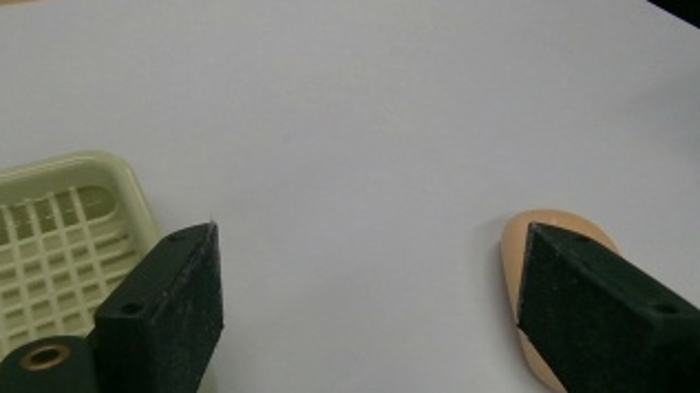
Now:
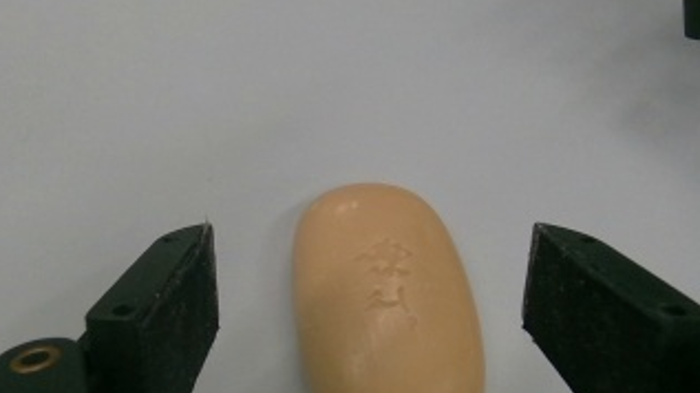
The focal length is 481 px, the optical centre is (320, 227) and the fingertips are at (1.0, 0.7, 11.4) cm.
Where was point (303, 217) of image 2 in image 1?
[506, 228]
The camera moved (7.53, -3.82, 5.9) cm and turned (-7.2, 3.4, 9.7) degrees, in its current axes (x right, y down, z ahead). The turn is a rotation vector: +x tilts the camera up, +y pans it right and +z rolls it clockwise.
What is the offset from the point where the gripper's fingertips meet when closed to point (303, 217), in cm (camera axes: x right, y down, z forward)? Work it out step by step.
Same point in image 1: (506, 228)
Lens distortion: small
Corrected for the turn = (506, 228) rotated by (7.2, -3.4, -9.7) degrees = (468, 139)
Shift in x = 468 - 303 = 165 px
Pixels from centre = 468 - 320 = 148 px
Depth = (focal length * move right - pixels from centre * move ahead) / shift = (481 * 7.53 - 148 * 5.9) / 165 = (3621.93 - 873.2) / 165 = 2748.73 / 165 = 16.7 cm
Right of the camera = (x - centre x) * depth / focal length = (303 - 320) * 16.7 / 481 = -0.6 cm
Down from the camera = (y - centre y) * depth / focal length = (217 - 227) * 16.7 / 481 = -0.3 cm
From the fingertips = (right, down, depth) - fingertips = (-0.6, -0.3, 16.7) - (1.0, 0.7, 11.4) = (-1.6, -1.0, 5.3) cm
Would the fingertips close on that exact spot? no
